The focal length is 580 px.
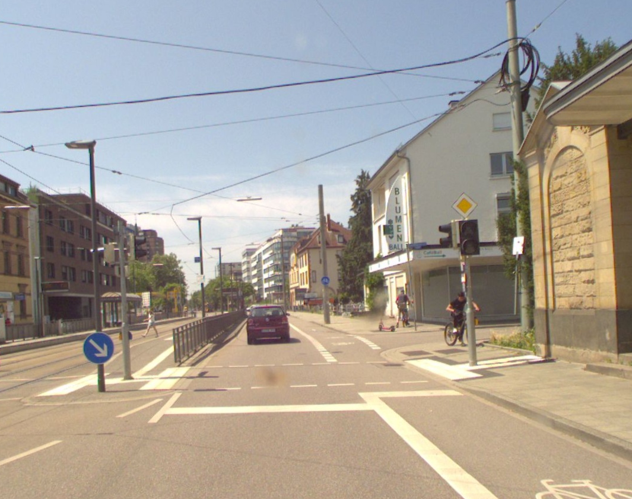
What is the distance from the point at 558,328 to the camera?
12147 millimetres

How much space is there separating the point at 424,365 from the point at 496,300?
16155mm

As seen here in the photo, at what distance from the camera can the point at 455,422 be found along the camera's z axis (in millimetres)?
7249

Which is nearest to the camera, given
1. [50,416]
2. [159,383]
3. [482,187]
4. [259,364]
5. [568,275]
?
[50,416]

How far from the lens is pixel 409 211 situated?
34.8 meters

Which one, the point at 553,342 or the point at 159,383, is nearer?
the point at 159,383

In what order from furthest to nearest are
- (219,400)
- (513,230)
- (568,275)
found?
1. (513,230)
2. (568,275)
3. (219,400)

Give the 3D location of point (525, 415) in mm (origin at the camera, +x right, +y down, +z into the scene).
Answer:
(2681, 2152, 7639)

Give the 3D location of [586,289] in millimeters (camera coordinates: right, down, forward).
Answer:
(4950, 791, 11274)

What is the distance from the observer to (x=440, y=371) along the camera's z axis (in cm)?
1220

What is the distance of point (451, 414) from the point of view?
304 inches

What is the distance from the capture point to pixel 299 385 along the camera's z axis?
34.8ft

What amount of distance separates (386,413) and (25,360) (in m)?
17.7

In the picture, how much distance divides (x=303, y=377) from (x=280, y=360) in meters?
3.88

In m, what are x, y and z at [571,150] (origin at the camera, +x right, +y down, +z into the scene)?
(4.81, -1.81, 11.80)

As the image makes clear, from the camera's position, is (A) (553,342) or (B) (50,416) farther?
(A) (553,342)

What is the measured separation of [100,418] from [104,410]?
688 mm

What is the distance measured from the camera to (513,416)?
296 inches

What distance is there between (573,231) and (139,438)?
9.14 m

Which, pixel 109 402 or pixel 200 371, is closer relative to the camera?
pixel 109 402

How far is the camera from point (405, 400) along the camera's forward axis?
28.7ft

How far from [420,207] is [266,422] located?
28.6 m

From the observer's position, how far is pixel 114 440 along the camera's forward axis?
21.0 ft
